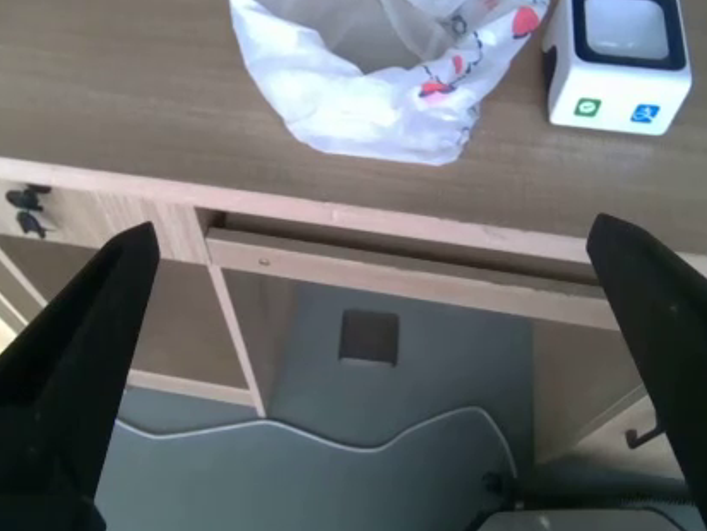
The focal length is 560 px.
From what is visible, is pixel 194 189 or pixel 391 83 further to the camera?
pixel 194 189

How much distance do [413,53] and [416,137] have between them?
13.3cm

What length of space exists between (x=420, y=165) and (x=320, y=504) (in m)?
0.729

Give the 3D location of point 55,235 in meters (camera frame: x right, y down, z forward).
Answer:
(-0.298, -0.030, 0.552)

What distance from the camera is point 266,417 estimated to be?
3.482 feet

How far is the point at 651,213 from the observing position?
1.461ft

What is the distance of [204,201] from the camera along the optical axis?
1.464ft

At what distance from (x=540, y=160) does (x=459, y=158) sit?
0.214 feet

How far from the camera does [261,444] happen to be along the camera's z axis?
1.035 meters

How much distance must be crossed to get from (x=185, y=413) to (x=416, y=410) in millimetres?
437

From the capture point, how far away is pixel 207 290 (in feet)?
3.462

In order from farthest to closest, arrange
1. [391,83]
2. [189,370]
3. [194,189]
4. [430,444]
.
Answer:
[430,444]
[189,370]
[194,189]
[391,83]

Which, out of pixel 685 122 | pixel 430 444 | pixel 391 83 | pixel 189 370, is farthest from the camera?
pixel 430 444

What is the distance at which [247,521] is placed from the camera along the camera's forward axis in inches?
37.80

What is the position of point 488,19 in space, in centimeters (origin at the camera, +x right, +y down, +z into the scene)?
(11.1, -20.2, 47.2)

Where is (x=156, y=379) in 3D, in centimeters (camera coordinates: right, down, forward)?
(-34.8, 20.3, 98.8)

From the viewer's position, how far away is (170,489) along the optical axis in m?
0.982

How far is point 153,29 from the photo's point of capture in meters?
0.536

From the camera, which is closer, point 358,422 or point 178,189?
point 178,189

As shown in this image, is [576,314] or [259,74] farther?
[576,314]

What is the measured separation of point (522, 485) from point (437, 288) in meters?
0.635

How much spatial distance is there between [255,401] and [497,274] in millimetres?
593

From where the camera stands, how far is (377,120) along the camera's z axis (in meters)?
0.414
